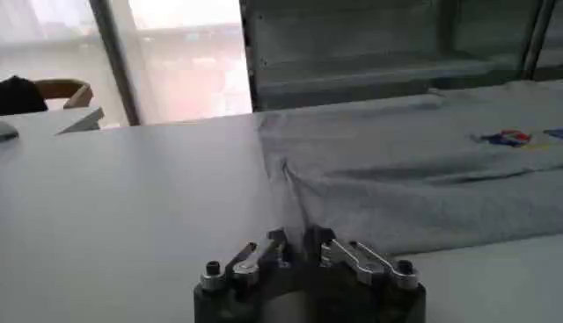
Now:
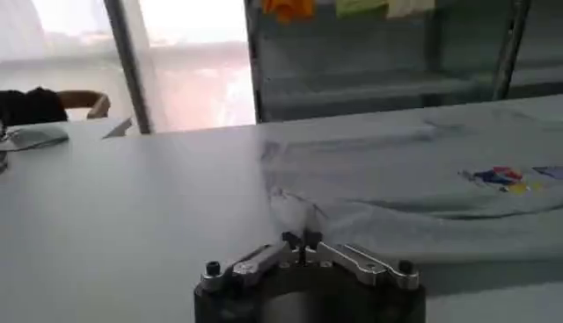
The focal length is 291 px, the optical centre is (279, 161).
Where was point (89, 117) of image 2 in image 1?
[66, 107]
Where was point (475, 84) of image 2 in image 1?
[495, 66]
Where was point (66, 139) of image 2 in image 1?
[15, 135]
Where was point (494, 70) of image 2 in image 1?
[519, 49]
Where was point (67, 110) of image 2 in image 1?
[46, 100]
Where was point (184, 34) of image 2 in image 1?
[172, 16]
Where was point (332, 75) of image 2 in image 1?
[334, 59]
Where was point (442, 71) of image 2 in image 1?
[457, 52]
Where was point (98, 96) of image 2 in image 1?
[79, 86]
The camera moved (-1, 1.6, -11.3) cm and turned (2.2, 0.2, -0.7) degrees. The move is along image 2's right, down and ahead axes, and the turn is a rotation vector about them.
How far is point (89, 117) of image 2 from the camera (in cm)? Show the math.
Same point in image 1: (66, 107)
Lens distortion: small
With the camera's turn undone = (66, 107) rotated by (-2.2, -0.2, 0.7) degrees = (66, 116)
Disparity in x = 66 - 89 = -23 px
Pixels from centre = 66 - 279 = -213 px
Depth = (focal length · move right - pixels from centre · move ahead) / disparity = (291 · (-1) - (-213) · (-11.3)) / (-23) = (-291 - 2406.9) / (-23) = -2697.9 / (-23) = 117.3 cm
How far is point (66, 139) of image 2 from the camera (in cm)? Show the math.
Same point in image 1: (15, 135)
Lens distortion: small
With the camera's turn undone = (15, 135) rotated by (-2.2, -0.2, 0.7) degrees = (14, 143)
Disparity in x = 14 - 66 = -52 px
Pixels from centre = 14 - 279 = -265 px
Depth = (focal length · move right - pixels from centre · move ahead) / disparity = (291 · (-1) - (-265) · (-11.3)) / (-52) = (-291 - 2994.5) / (-52) = -3285.5 / (-52) = 63.2 cm
